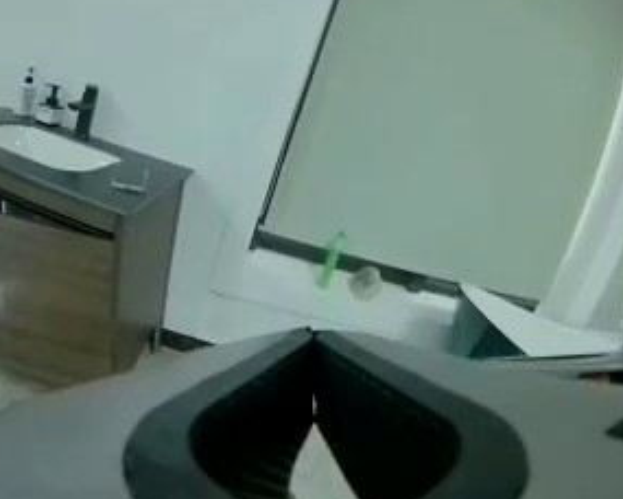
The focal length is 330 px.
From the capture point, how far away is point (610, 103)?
1251 millimetres

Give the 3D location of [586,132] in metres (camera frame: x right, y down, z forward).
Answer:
(1.394, -0.509, 1.301)

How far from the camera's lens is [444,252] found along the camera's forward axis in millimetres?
1468

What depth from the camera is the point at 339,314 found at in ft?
4.412

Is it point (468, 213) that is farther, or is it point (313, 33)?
point (468, 213)

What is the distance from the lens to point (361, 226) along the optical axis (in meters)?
1.382

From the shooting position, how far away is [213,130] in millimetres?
1022

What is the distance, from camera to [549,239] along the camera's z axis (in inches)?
59.54

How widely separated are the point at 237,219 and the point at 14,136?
2.506ft

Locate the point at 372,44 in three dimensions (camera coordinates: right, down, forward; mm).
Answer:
(241, -773, 1087)

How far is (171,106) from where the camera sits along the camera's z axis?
97.5 cm

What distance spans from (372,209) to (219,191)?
2.050 feet

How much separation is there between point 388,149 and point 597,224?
121.3 centimetres

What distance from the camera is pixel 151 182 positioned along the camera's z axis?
83.1 cm

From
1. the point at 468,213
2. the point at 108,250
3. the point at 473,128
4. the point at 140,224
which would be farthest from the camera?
the point at 468,213

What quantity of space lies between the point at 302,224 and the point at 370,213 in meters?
0.285

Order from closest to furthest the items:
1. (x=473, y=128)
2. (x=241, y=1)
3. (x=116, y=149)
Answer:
(x=241, y=1) → (x=116, y=149) → (x=473, y=128)

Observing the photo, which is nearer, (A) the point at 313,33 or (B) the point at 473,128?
(A) the point at 313,33

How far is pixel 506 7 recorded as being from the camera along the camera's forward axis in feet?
3.405

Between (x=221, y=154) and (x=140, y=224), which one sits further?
(x=221, y=154)

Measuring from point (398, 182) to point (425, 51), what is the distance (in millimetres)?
550

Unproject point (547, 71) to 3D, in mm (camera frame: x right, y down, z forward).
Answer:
(1096, -753, 1163)

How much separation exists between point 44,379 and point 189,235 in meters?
0.649
